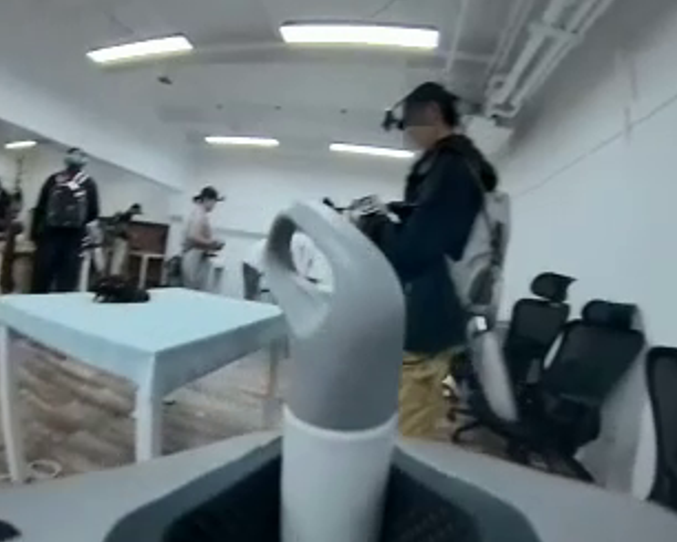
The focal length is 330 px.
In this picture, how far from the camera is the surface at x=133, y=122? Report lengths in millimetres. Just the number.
4618
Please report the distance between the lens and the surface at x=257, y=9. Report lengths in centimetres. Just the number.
289.9
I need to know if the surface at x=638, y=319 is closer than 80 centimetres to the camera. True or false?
False
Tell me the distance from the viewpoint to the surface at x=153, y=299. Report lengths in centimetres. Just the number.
146.6
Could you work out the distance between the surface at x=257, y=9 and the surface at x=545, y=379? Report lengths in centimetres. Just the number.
409.7
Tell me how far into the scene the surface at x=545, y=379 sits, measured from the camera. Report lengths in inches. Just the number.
67.8
